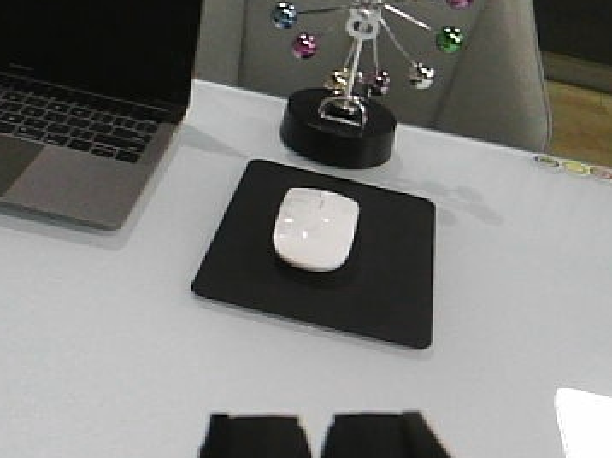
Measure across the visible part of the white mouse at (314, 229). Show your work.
Physical span ≈ 5.8 cm
Edge pixels: (275, 220), (353, 239)
Span in pixels = √((353 - 275)² + (239 - 220)²) = 80 px
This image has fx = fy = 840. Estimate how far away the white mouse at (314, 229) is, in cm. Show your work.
Distance from the camera = focal length · physical span / span in pixels = 840 · 5.8 / 80 = 60.9 cm
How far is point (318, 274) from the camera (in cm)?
59.8
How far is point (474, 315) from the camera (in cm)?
59.7
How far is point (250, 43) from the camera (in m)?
0.990
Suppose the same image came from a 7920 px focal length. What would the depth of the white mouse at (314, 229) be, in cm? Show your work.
Distance from the camera = focal length · physical span / span in pixels = 7920 · 5.8 / 80 = 574.2 cm
